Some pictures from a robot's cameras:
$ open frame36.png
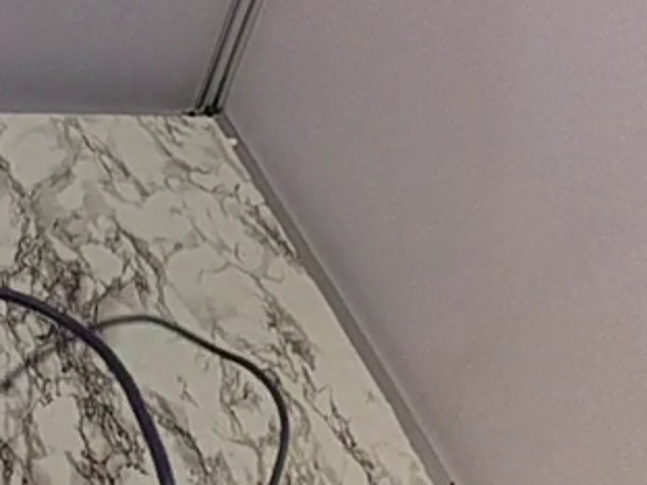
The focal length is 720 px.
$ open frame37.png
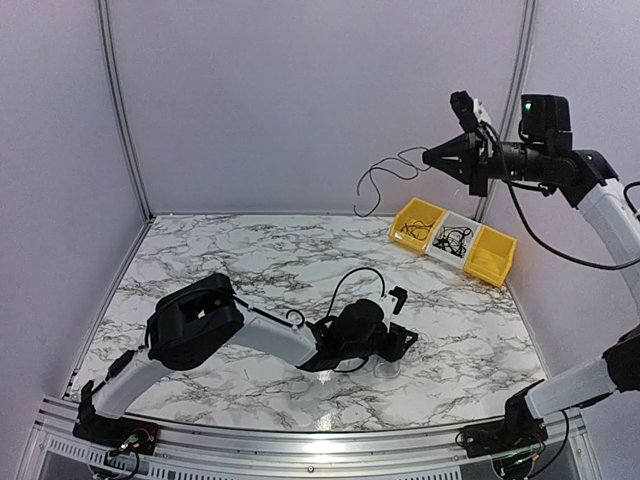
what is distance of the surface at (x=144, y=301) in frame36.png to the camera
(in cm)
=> 70.3 centimeters
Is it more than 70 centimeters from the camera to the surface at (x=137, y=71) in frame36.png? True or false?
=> true
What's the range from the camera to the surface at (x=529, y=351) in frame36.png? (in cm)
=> 63.6 centimeters
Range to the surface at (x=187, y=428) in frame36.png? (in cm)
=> 61.5 centimeters
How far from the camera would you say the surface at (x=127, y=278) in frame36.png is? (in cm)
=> 71.3 centimeters
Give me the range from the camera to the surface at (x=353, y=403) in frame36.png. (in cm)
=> 72.3 centimeters
